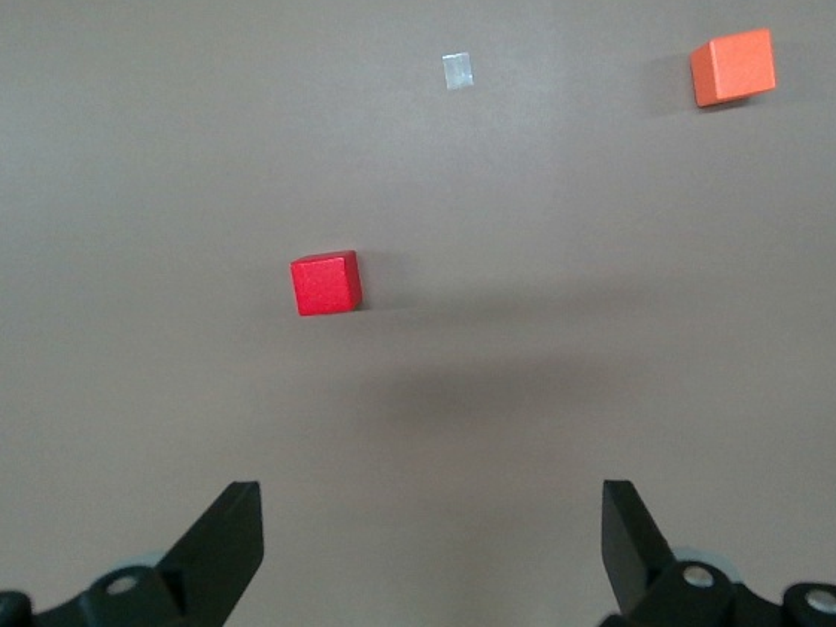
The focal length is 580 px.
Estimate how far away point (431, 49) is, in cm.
51.3
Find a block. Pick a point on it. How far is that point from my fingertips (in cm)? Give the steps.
Where the fingertips would meet: pixel (433, 494), depth ≈ 16.4 cm
Block: pixel (730, 67), depth ≈ 47.2 cm
Ahead = object depth - fingertip depth = 47.2 - 16.4 = 30.8 cm
Right of the fingertips ≈ 22.6 cm
Down from the fingertips ≈ -23.4 cm
Total distance = √(ahead² + right² + down²) = √(30.8² + 22.6² + (-23.4)²) = 44.8 cm
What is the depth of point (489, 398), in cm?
56.3
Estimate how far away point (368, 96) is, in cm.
52.1
